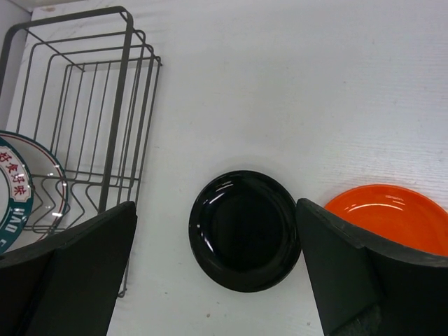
Give a pixel on a black plate, and its distance along the optical axis in inches. Answer "NOT_FOUND" if you can't see it.

<244, 232>, 13.9 inches

How far must the end effector move forward until its tips are level with the orange plate in inches? Just the number. Answer "NOT_FOUND" if you can't see it.

2.7

